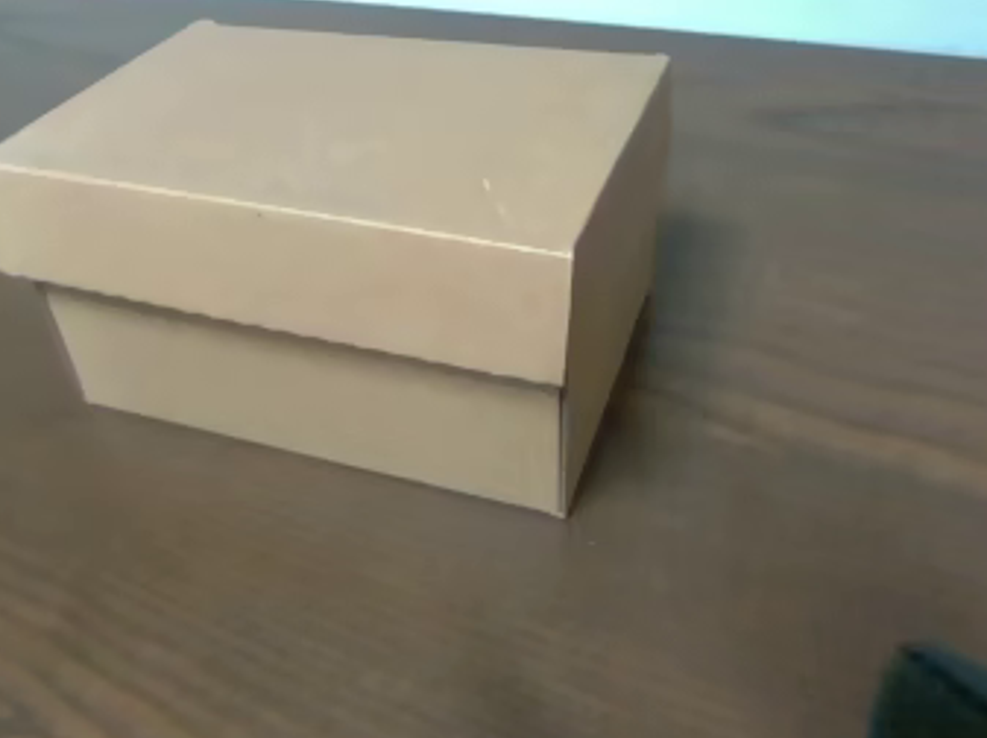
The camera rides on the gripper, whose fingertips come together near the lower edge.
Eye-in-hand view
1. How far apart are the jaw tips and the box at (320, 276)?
about 18.6 cm
